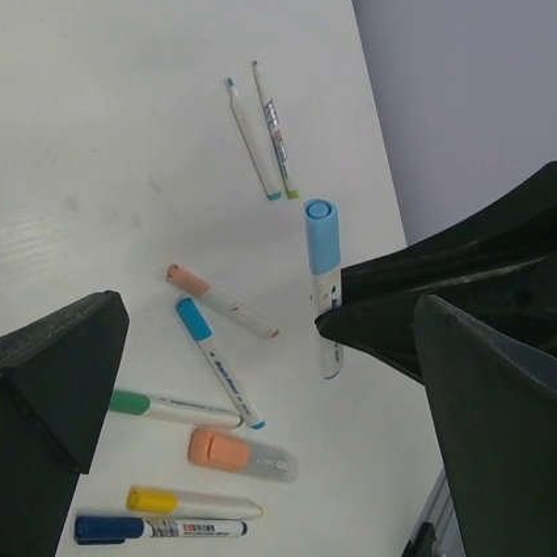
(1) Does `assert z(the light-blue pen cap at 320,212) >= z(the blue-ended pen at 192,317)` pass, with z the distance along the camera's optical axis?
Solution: no
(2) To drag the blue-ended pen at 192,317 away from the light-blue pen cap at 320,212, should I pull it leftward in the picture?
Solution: yes
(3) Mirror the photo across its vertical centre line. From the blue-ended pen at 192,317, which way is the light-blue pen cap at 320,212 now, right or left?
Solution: left
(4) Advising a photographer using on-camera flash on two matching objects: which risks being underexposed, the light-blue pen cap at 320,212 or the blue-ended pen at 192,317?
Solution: the blue-ended pen
